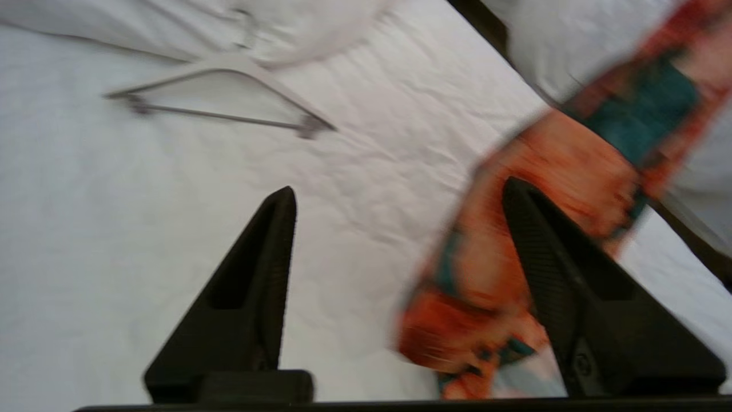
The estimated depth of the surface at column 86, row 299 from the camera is 0.521 metres.
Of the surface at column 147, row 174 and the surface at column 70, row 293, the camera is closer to the surface at column 70, row 293.
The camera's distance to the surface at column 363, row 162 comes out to 0.722 metres.
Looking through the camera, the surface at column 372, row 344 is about 0.537 metres away.
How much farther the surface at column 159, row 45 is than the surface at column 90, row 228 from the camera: 0.169 metres.
